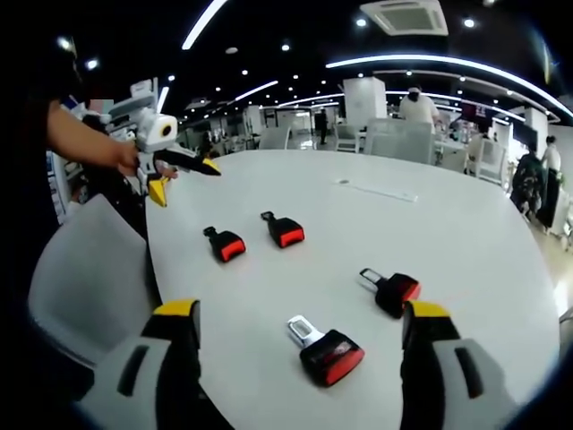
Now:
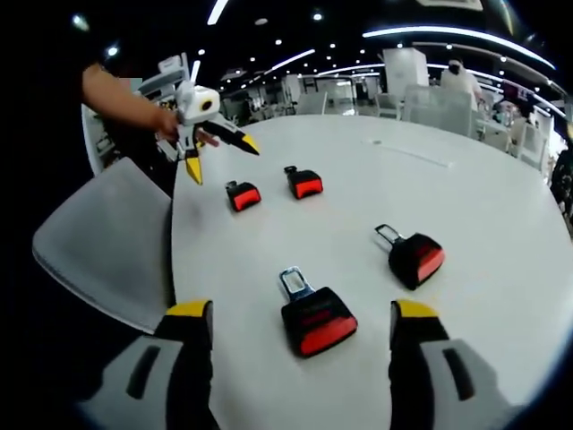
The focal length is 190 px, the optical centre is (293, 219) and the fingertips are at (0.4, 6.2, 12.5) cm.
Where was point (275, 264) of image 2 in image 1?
[277, 314]
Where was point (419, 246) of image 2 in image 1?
[400, 284]
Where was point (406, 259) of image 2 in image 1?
[391, 295]
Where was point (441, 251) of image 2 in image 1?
[418, 284]
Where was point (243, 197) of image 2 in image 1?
[229, 248]
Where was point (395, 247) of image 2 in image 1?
[380, 287]
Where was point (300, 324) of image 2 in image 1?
[319, 362]
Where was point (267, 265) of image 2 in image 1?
[270, 316]
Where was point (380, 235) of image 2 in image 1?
[365, 277]
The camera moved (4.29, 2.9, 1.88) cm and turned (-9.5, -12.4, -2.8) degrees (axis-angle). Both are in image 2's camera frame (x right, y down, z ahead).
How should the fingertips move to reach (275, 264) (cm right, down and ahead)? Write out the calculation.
Match in image 1: (277, 314)
Lens distortion: small
With the camera's turn undone = (277, 314) rotated by (9.5, 12.4, 2.8) degrees = (314, 278)
Parallax in x = 314 − 275 = 39 px
Pixels from centre = 314 − 293 = 21 px
Depth = (focal length × move right − pixels from centre × move ahead) ÷ parallax = (190 × 4.29 − 21 × 1.88) ÷ 39 = (815.1 − 39.48) ÷ 39 = 775.62 ÷ 39 = 19.9 cm
Right of the camera = (x − centre x) × depth ÷ focal length = (275 − 293) × 19.9 ÷ 190 = -1.9 cm
Down from the camera = (y − centre y) × depth ÷ focal length = (264 − 219) × 19.9 ÷ 190 = 4.7 cm
Offset = (right, down, depth) − fingertips = (-1.9, 4.7, 19.9) − (0.4, 6.2, 12.5) = (-2.3, -1.5, 7.4) cm
Would the fingertips close on that exact spot? no
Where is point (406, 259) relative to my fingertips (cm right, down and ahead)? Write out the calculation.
Match in image 1: (391, 295)
Lens distortion: too large to triangulate
Depth ≈ 14.6 cm
Right of the camera ≈ 10.2 cm
Down from the camera ≈ 3.6 cm
Offset = (right, down, depth) − fingertips = (10.2, 3.6, 14.6) − (0.4, 6.2, 12.5) = (9.8, -2.6, 2.1) cm
Would the fingertips close on that exact spot? no
